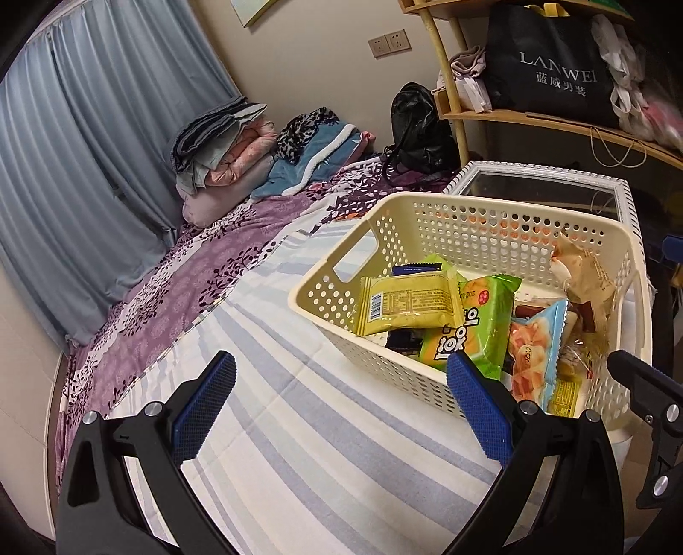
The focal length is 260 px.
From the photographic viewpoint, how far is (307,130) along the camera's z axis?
1.092 metres

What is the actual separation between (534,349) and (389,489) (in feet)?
0.520

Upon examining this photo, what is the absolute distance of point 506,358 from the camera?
13.8cm

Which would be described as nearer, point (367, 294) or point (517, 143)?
point (367, 294)

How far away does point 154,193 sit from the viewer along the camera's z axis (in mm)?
1175

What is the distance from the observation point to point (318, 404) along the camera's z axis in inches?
10.13

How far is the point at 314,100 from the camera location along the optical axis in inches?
44.18

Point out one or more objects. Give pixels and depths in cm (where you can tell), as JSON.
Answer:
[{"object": "white-framed glass table", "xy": [542, 170]}, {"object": "light blue packet", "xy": [535, 354], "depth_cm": 12.0}, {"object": "cream perforated basket", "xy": [427, 222], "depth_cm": 30.0}, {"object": "black handbag", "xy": [421, 127], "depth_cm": 66.8}, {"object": "yellow packet", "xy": [409, 305], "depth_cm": 16.8}, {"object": "black shopping bag", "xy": [550, 64]}]

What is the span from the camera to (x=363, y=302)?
0.195 meters

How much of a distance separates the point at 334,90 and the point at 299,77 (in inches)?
9.20

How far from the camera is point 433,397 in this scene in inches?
7.24

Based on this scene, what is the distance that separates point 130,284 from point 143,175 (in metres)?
0.624

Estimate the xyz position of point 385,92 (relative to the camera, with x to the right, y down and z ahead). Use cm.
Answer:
(19.1, -77.3, 87.0)

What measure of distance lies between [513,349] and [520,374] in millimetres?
17

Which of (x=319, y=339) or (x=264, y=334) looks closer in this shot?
(x=319, y=339)

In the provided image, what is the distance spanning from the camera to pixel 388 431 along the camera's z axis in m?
0.207

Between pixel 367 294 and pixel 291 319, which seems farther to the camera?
pixel 291 319

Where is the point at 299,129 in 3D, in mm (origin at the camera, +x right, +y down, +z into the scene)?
(-187, -708, 1087)
